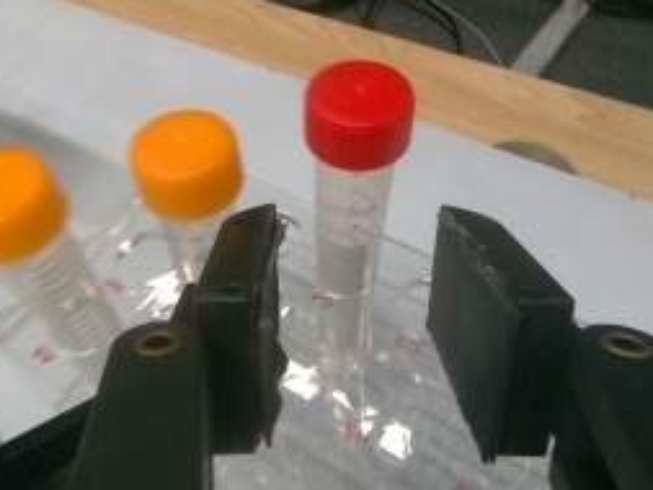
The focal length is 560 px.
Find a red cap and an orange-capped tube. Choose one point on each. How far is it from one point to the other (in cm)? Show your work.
Red cap: at (360, 99), depth: about 10.3 cm
Orange-capped tube: at (187, 153), depth: about 10.4 cm
Difference in the image plane: about 3.3 cm
Depth difference = 10.4 - 10.3 = 0.1 cm
Total distance = sqrt(difference in the image plane^2 + depth difference^2) = sqrt(3.3^2 + 0.1^2) = 3.3 cm
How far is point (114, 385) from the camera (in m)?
0.061
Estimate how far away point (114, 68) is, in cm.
34.4
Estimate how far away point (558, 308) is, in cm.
7.0
